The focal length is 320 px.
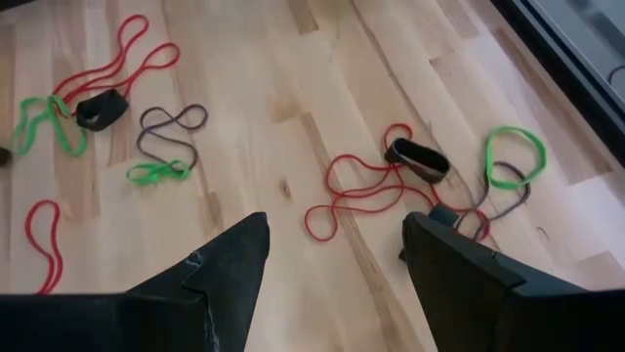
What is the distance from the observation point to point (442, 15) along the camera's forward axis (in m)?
0.343

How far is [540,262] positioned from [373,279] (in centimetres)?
13.0

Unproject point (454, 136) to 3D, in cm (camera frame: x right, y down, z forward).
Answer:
(13.2, -3.3, 29.1)

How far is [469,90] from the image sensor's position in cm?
30.6

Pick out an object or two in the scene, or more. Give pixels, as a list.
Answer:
- green band (515, 157)
- short black band (417, 157)
- long red band (363, 194)

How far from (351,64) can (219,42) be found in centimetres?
15.2

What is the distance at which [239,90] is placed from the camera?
332 mm

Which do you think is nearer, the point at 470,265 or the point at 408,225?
the point at 470,265

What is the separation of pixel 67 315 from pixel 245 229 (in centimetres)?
5.6

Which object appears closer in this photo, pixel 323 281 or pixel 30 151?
pixel 323 281

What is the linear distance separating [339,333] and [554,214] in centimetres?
19.8

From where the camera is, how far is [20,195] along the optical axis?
310 mm

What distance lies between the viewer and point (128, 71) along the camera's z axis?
0.356 m

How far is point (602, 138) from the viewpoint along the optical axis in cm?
27.5

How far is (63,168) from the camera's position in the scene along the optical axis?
0.317m

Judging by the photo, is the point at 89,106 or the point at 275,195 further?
the point at 89,106

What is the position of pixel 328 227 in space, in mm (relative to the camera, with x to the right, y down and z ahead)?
(15, 46, 272)

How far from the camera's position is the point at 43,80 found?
1.190 feet
